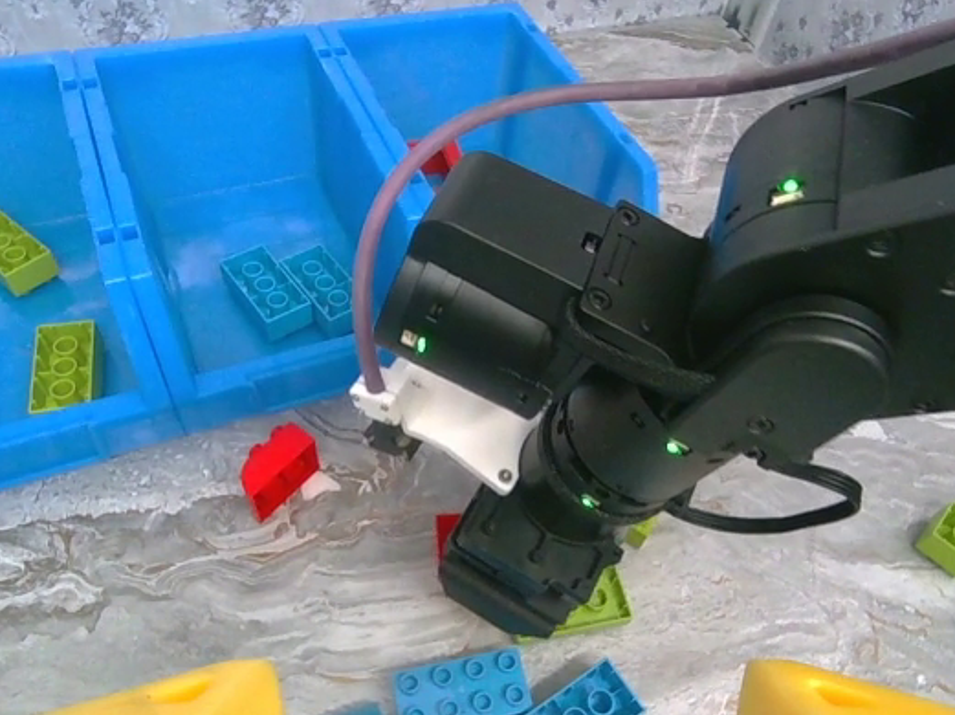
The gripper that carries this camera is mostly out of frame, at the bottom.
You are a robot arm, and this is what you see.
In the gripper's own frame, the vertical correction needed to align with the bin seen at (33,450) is 3.6 inches down.
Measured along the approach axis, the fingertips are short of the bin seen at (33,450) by 9.7 inches.
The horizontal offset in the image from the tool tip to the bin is 9.4 inches left.
